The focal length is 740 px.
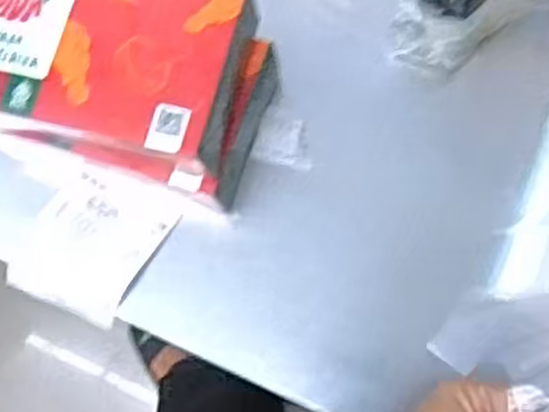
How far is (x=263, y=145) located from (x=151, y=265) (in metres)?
0.112

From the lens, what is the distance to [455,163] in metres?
0.506

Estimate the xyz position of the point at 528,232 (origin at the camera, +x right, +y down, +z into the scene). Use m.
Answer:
(0.169, 0.017, 0.478)

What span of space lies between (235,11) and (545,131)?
8.98 inches

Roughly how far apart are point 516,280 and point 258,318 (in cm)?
17.3

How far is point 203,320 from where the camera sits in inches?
19.80

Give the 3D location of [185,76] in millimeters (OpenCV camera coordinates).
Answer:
(-49, -73, 418)

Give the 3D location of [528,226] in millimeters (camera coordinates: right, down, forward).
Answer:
(170, 13, 479)

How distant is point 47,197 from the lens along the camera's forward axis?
1.724ft

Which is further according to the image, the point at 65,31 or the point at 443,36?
the point at 443,36

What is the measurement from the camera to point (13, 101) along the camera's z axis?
0.424 metres

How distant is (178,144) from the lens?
1.350ft

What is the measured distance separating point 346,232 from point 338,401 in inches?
4.41

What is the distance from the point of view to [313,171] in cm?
52.4

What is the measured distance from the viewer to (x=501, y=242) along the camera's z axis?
1.588 feet

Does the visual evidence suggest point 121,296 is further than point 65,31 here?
Yes

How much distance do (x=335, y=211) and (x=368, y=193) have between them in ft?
0.086

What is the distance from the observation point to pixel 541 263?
46.7cm

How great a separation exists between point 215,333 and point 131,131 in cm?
15.8

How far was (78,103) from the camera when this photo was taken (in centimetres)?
41.9

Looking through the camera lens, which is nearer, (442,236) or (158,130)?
(158,130)
